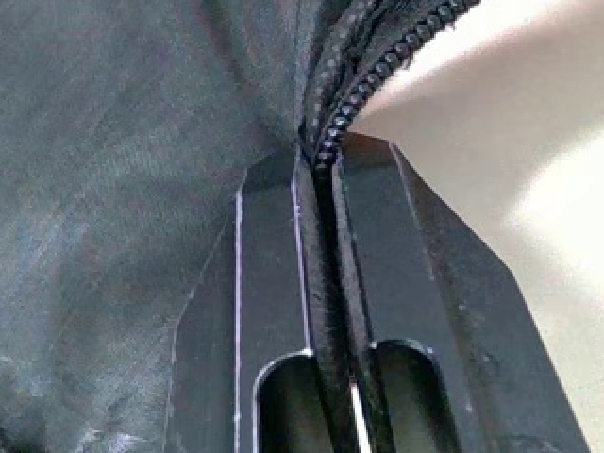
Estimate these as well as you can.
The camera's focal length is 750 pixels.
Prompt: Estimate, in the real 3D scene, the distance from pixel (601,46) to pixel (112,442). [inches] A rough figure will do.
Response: around 4 inches

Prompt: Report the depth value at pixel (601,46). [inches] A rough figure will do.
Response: around 4 inches

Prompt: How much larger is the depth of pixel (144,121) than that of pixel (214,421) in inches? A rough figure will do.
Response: around 2 inches

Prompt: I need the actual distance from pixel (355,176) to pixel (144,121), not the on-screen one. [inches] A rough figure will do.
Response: around 2 inches

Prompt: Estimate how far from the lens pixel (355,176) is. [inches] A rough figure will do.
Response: around 3 inches

